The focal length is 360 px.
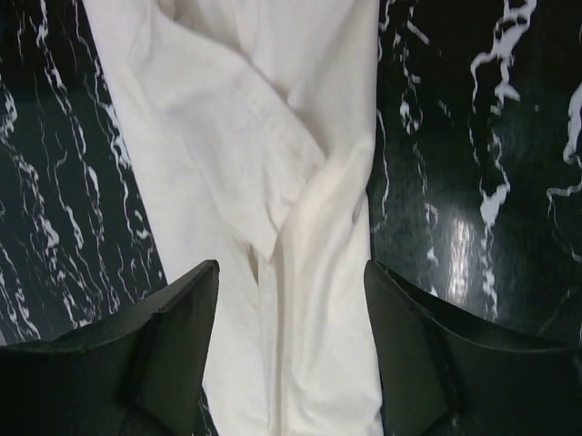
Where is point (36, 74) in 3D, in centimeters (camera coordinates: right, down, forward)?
(-25.5, -14.5, 34.8)

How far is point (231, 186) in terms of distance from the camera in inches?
10.58

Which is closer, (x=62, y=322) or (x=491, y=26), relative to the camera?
(x=491, y=26)

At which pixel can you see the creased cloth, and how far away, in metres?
(245, 118), 0.252 metres

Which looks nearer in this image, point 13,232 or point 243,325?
point 243,325

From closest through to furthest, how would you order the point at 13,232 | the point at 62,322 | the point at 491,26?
the point at 491,26
the point at 13,232
the point at 62,322

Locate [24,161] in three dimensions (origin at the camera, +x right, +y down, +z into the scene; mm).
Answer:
(-313, -70, 407)

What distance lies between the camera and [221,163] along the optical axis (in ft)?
0.881

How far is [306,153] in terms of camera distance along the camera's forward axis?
0.765 feet

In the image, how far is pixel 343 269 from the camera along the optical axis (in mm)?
286

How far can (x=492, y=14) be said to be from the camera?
0.635ft

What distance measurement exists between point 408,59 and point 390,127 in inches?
1.66

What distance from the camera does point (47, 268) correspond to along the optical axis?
1.551 feet

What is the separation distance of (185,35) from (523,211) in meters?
0.254

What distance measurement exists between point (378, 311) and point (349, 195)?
140 mm

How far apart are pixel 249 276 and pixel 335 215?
0.111 metres

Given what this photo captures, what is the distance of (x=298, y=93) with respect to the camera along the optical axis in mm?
240

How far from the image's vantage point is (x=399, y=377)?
0.100 metres
